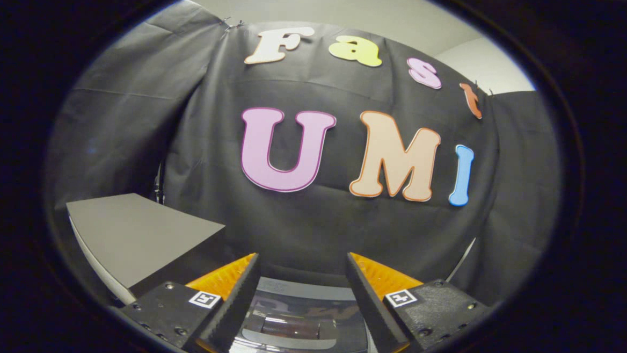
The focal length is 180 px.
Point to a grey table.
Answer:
[131, 238]

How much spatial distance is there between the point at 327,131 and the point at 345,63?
34.5cm

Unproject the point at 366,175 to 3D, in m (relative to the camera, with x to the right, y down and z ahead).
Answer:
(0.157, -0.003, 0.507)

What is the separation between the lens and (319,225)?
0.541 metres

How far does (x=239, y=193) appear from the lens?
54.9cm

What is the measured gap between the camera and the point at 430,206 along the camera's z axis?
0.537 metres

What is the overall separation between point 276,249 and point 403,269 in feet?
1.687

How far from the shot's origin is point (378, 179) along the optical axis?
515mm

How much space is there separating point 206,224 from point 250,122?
383 mm

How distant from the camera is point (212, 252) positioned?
28.3 centimetres

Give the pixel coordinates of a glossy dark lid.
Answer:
(296, 321)

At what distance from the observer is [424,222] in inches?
21.24

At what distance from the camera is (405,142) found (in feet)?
1.679

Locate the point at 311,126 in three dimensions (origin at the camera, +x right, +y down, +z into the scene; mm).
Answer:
(-7, -175, 518)

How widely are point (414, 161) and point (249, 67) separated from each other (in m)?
0.722

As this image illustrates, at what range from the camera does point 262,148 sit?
20.99 inches

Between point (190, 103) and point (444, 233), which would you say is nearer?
point (190, 103)
